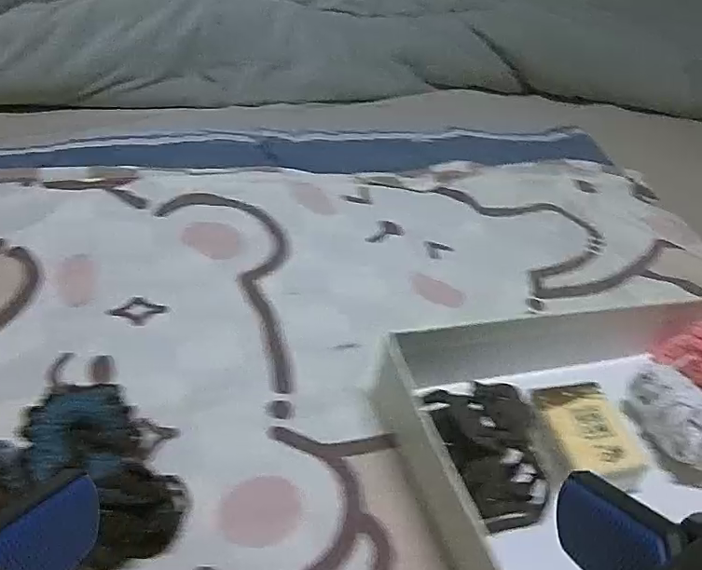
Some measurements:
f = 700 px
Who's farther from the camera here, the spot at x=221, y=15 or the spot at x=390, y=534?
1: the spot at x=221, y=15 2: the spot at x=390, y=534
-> 1
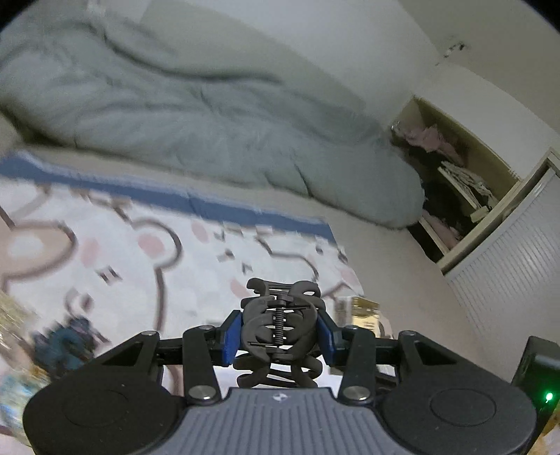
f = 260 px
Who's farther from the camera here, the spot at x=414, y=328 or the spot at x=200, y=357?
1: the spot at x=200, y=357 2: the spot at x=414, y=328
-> 2
